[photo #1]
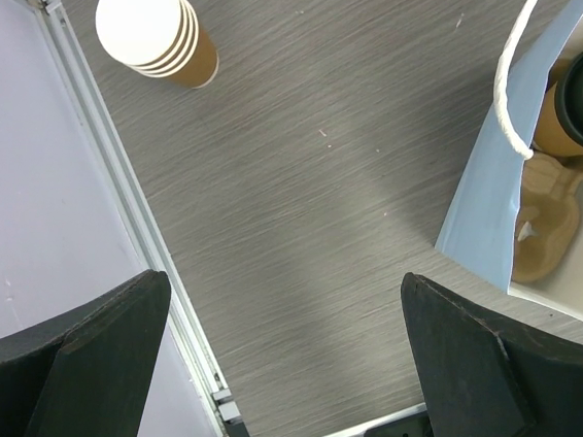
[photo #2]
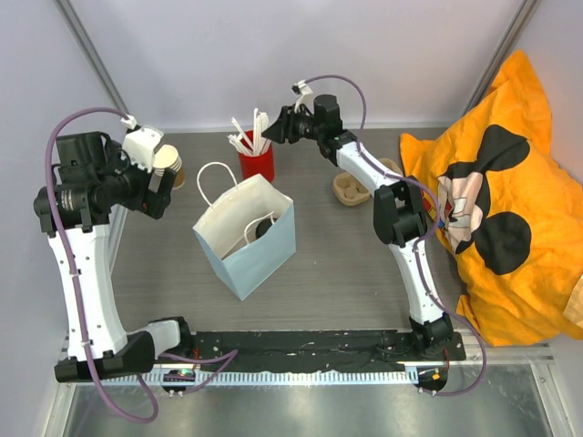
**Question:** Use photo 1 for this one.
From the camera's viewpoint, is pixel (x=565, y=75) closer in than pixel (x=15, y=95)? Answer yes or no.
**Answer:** yes

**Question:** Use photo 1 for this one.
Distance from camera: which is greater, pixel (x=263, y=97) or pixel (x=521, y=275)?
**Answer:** pixel (x=263, y=97)

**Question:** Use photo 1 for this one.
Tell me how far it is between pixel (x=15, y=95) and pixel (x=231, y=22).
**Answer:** 28.0 cm

